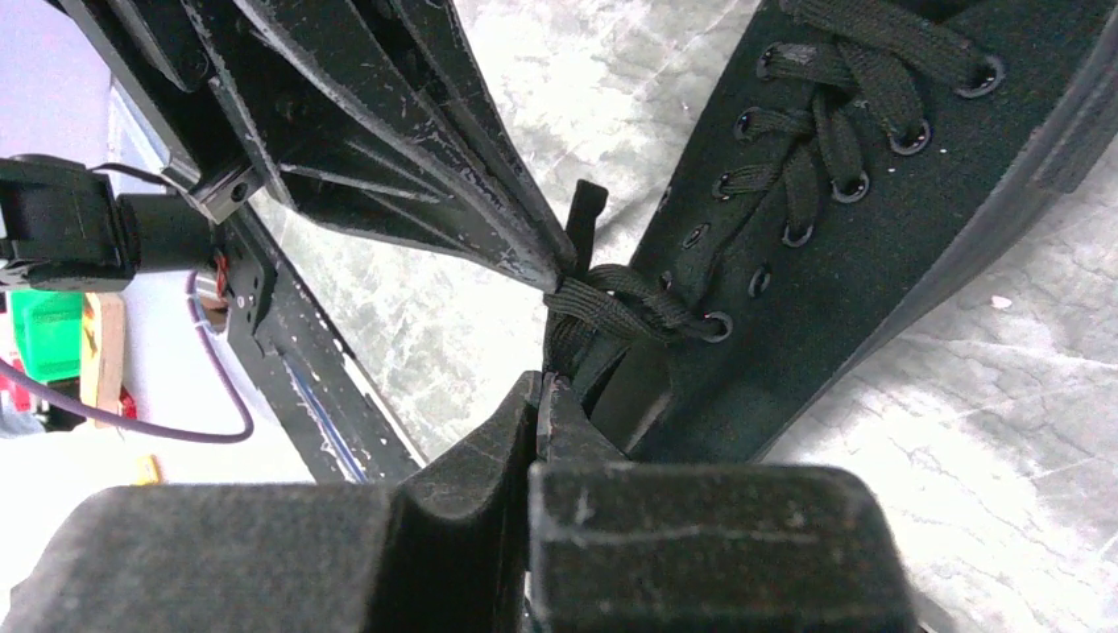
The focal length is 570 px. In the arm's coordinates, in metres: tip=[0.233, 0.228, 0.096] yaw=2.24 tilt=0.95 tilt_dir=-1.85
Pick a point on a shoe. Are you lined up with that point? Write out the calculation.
Shoe: pixel (910, 118)
Going straight down, the gripper lands at: (702, 337)
Offset right in the image ≈ 0.071 m
Offset up in the image ≈ 0.065 m
Image right, in the arm's axes = (cos(yaw), sin(yaw)) = (cos(2.24), sin(2.24)) = (-0.620, 0.784)
Image up, in the arm's axes = (-sin(yaw), cos(yaw)) = (-0.784, -0.620)
Move = offset right × image right + offset up × image up = 0.071 × (-0.620, 0.784) + 0.065 × (-0.784, -0.620) = (-0.095, 0.015) m
Target = tip + move = (0.233, 0.228) + (-0.095, 0.015) = (0.138, 0.243) m
Length of the move = √((-0.095)² + 0.015²) = 0.096 m
Lined up (within 0.02 m)? 0.096 ≥ 0.02, so no
